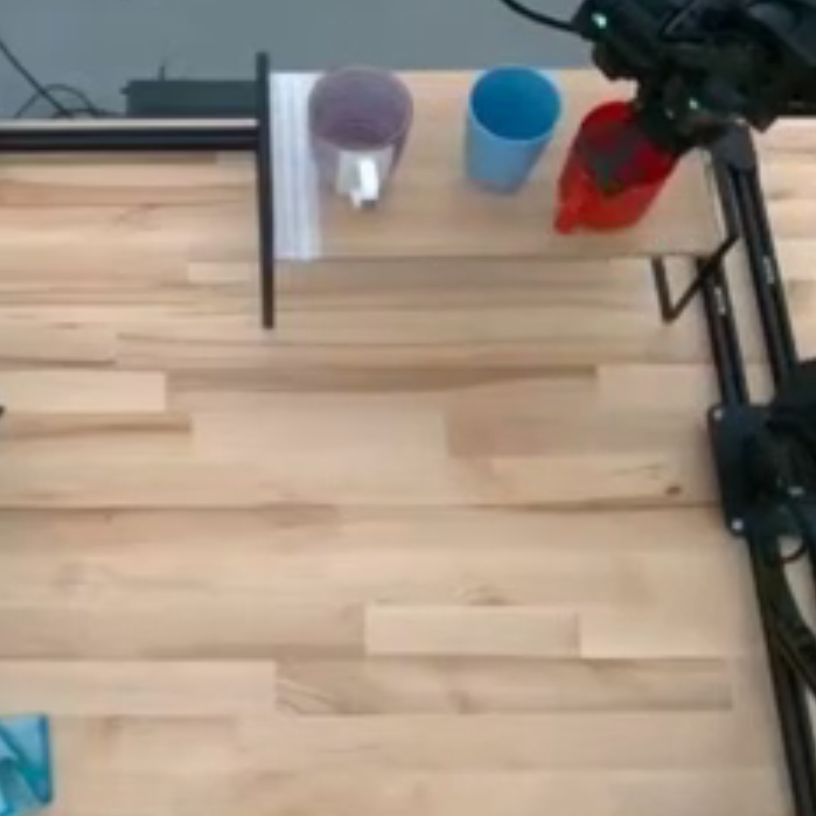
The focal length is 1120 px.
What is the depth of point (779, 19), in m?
0.67
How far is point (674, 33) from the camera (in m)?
0.71
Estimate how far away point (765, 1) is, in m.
0.67
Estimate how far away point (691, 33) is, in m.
0.70
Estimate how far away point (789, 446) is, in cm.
92.3
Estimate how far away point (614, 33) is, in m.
0.76
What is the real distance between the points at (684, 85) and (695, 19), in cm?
4.7
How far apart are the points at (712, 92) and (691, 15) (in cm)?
5.3
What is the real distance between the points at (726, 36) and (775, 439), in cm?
40.1
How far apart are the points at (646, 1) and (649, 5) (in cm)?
0.3
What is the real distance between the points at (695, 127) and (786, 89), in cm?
11.1
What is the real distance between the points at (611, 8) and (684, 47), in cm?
6.9
